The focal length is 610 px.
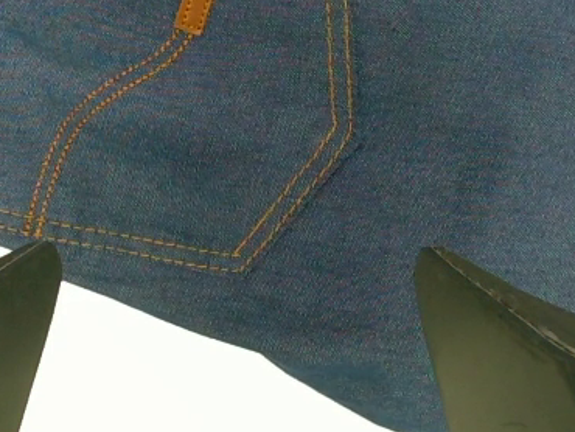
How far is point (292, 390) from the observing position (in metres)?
0.281

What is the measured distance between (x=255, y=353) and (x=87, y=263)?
0.281 ft

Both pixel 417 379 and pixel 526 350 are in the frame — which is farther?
pixel 417 379

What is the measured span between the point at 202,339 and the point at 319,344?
0.182ft

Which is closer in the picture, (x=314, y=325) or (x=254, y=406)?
(x=314, y=325)

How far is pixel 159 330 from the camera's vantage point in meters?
0.269

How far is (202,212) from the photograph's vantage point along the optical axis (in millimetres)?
235

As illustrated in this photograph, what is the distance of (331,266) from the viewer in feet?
0.798

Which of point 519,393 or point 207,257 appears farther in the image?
point 207,257

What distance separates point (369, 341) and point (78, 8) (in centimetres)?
16.8

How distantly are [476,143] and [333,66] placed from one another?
6.3cm

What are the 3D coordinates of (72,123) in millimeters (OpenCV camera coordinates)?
(-81, -35, 223)

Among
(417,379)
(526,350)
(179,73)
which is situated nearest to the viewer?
(526,350)

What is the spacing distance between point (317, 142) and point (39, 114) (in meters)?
0.105

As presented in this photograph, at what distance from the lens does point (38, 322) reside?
0.136 m

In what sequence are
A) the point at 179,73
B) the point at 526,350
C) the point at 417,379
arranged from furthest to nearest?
the point at 417,379 > the point at 179,73 > the point at 526,350

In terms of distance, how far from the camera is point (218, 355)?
274mm

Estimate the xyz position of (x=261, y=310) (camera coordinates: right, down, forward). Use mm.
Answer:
(-11, 38, 246)

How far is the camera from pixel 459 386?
123 millimetres

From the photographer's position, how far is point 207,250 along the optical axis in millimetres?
239

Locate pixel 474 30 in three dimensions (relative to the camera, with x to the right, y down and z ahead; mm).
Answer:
(68, -68, 221)

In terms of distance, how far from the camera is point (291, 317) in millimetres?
247

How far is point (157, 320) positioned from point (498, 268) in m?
0.145
